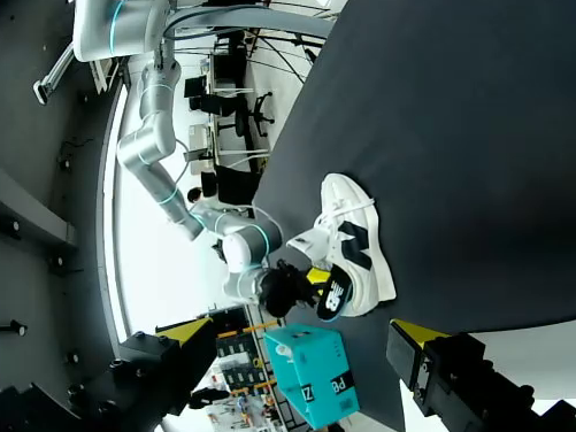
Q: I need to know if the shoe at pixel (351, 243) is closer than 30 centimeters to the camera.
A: Nope.
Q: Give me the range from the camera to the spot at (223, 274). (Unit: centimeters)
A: 330 centimeters.
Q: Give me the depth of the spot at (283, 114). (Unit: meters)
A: 2.83 meters.
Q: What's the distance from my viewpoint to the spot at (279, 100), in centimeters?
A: 288 centimeters.
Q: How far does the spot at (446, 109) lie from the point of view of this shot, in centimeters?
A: 26 centimeters.
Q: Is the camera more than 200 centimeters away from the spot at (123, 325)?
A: Yep.
